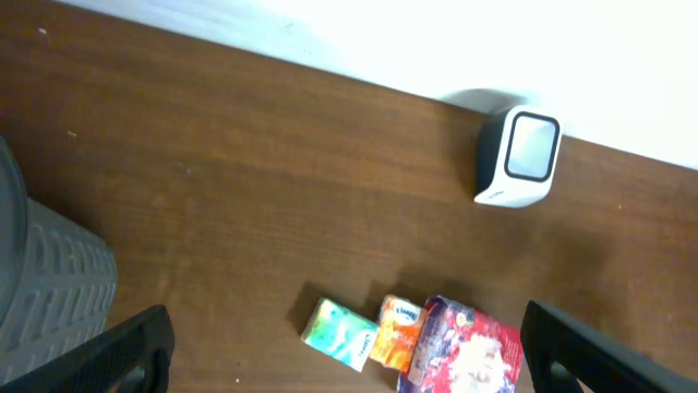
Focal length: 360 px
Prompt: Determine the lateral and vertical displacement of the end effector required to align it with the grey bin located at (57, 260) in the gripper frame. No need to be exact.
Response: You'd move 7 inches to the left and 2 inches down.

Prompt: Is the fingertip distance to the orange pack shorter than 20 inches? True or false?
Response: True

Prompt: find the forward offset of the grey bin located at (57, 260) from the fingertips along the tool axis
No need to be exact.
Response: Still 4 inches.

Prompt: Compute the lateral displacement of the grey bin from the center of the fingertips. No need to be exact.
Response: Probably 7 inches to the left.

